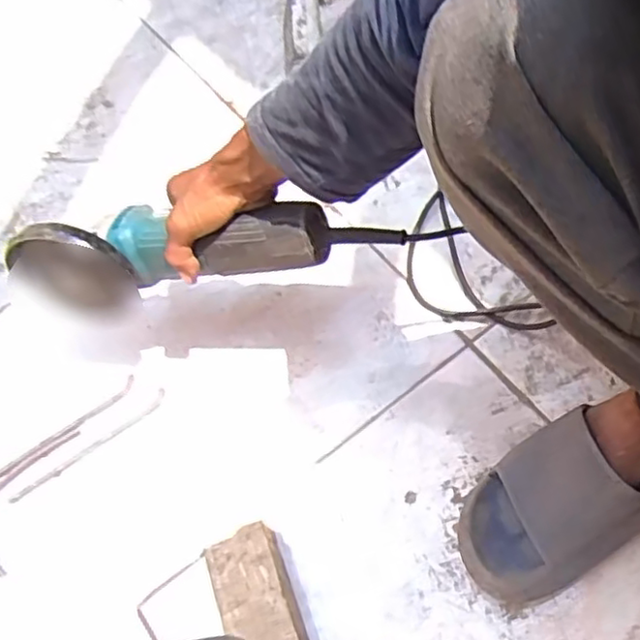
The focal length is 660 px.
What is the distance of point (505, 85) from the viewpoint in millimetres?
272

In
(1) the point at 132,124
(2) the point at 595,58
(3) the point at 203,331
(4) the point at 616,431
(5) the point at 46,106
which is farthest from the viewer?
(5) the point at 46,106

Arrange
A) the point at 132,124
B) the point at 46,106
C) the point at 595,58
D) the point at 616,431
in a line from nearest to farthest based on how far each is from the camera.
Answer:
the point at 595,58, the point at 616,431, the point at 132,124, the point at 46,106

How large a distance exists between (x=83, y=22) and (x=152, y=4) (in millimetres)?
176

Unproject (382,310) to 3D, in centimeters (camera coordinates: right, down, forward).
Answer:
(7.6, -0.9, 73.5)

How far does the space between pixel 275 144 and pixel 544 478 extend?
34.6cm

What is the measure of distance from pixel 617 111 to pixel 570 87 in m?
0.024

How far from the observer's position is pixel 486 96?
0.922 ft

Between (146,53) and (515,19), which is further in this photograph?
(146,53)

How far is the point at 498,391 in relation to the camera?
2.123ft

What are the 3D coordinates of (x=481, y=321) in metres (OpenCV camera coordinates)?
(0.177, 0.003, 0.690)

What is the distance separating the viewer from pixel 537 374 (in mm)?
645

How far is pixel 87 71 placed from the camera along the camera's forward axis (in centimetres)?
132.5

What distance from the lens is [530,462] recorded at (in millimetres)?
556

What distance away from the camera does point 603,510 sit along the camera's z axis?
49.8 centimetres

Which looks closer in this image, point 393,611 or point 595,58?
point 595,58

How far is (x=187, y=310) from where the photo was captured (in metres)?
0.804

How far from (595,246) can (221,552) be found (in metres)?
0.441

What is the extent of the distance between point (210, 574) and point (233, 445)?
135 millimetres

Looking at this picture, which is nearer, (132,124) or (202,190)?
(202,190)

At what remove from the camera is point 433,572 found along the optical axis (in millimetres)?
576

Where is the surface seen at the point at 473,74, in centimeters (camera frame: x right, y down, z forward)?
(6.8, -10.4, 28.3)

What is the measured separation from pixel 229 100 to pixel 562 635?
0.802 meters
